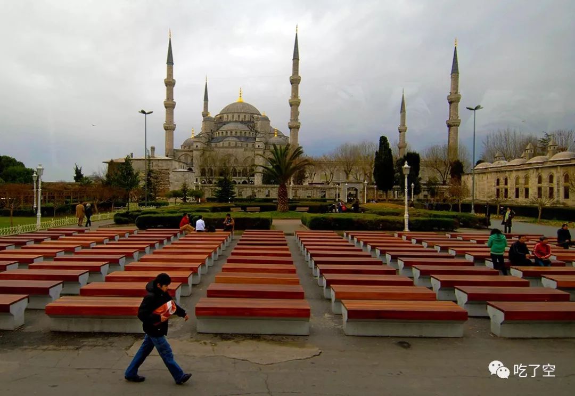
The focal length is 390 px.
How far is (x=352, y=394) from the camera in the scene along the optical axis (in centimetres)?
354

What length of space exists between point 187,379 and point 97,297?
2.44m

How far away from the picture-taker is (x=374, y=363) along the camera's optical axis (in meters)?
4.24

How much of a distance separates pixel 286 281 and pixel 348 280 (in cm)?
103

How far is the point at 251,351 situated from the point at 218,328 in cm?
75

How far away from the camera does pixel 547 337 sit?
5082 mm

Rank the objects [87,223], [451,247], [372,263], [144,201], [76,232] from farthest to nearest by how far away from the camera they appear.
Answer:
1. [144,201]
2. [87,223]
3. [76,232]
4. [451,247]
5. [372,263]

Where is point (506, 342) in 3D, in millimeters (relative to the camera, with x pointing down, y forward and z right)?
(1851, 4930, 2794)

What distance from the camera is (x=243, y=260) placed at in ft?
26.5

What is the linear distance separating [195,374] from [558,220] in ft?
100

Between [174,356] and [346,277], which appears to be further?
[346,277]

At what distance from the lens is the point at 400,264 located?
28.8 feet

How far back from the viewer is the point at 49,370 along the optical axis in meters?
3.92

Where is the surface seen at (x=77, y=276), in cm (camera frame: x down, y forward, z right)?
(133, 655, -356)

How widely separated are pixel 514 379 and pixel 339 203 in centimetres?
2205

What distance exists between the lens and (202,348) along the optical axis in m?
4.59

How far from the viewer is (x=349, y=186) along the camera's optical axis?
140 feet

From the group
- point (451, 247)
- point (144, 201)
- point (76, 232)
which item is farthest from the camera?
point (144, 201)

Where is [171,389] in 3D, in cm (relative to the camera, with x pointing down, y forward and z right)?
(178, 357, -107)

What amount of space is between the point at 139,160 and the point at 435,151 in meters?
43.9

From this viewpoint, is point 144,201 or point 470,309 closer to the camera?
point 470,309

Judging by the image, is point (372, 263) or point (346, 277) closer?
point (346, 277)

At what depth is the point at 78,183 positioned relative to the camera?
4072 centimetres
